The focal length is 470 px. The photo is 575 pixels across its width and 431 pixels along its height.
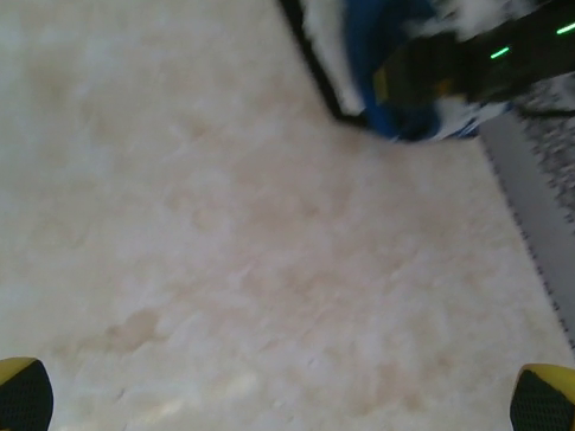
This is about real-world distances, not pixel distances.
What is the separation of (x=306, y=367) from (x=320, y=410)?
0.037 m

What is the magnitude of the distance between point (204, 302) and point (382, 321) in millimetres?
195

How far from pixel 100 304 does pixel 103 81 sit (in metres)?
0.198

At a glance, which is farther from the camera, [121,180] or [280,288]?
[280,288]

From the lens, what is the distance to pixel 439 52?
1.375 ft

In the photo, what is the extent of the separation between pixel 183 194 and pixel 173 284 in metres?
0.082

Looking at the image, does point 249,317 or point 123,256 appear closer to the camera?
point 123,256

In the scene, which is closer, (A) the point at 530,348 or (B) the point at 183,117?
(B) the point at 183,117

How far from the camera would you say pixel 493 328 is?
575 millimetres

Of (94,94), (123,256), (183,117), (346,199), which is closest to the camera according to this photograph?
(123,256)

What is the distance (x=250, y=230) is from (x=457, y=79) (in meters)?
0.232

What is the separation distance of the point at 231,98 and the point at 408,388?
341 millimetres

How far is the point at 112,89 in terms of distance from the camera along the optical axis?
1.327 ft

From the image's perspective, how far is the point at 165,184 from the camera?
0.398m

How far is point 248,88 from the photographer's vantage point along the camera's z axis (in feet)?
1.638

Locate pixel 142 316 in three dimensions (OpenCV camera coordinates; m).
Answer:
(-0.107, 0.075, 0.343)

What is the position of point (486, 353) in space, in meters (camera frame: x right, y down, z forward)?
(0.233, 0.162, 0.548)

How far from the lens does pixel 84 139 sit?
0.372 meters

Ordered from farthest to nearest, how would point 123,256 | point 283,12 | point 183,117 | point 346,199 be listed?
point 283,12 → point 346,199 → point 183,117 → point 123,256

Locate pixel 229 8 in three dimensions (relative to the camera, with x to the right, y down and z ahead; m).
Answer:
(-0.067, -0.238, 0.534)

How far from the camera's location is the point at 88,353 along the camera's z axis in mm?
313

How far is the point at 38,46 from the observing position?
38.0 cm

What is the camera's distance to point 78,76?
0.391 m
